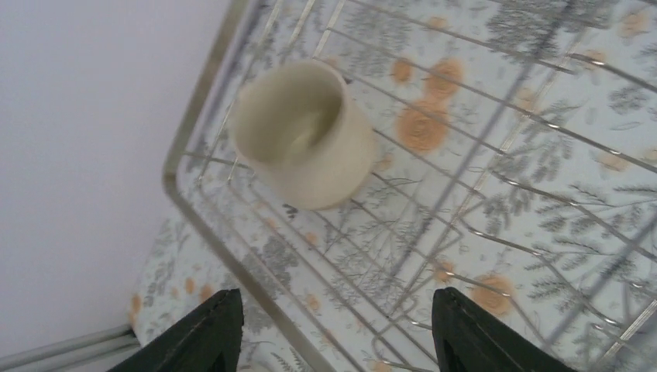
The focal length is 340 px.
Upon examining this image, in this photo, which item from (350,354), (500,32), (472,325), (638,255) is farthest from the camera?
(350,354)

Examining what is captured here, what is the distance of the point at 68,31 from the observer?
0.957 feet

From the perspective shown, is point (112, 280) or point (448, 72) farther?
point (112, 280)

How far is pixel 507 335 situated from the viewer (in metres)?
0.06

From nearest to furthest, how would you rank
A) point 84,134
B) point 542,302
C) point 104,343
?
point 542,302 < point 84,134 < point 104,343

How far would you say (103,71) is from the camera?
1.076ft

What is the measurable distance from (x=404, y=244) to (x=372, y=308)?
0.213ft

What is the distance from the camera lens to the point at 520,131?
242 millimetres

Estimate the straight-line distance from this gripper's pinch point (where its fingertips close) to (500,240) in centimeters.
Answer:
19.3

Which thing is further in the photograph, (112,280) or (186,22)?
(112,280)

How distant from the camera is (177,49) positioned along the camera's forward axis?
36.6cm

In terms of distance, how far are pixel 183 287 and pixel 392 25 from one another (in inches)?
16.07

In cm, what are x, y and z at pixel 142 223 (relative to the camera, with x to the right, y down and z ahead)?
(-26.1, 5.4, 46.5)

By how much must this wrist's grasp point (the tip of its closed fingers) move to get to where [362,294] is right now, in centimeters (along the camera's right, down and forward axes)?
(2.8, 6.4, 20.8)

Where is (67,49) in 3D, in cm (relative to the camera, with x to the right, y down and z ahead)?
(-23.6, -12.2, 29.8)

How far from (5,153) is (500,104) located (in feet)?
1.43

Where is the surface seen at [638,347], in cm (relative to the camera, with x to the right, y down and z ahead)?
(18.5, 9.7, 20.0)

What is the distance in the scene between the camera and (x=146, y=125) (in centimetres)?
39.0

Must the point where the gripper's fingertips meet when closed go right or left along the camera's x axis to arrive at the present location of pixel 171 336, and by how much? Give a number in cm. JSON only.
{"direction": "left", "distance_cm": 3.3}

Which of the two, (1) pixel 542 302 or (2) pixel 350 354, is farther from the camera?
(2) pixel 350 354

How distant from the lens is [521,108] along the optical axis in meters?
0.24

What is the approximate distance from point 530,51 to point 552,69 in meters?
0.02

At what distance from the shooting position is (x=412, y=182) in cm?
28.4

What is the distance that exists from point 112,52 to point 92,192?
166 mm

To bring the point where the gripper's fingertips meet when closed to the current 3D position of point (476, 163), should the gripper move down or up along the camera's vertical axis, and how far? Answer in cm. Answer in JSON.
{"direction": "up", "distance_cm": 5.1}

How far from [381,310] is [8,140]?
37.2 centimetres

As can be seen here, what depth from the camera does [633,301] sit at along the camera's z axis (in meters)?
0.20
